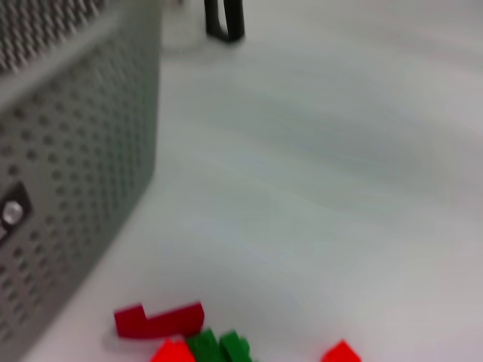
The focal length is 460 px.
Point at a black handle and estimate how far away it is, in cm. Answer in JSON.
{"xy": [232, 18], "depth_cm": 44.3}
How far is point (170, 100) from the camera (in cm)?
42.1
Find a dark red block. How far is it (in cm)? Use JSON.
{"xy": [183, 320], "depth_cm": 25.7}
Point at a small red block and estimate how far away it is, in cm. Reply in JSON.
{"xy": [171, 351], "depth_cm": 24.2}
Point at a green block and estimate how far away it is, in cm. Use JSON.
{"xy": [235, 347], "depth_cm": 24.6}
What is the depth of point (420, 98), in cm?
47.2
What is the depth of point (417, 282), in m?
0.308
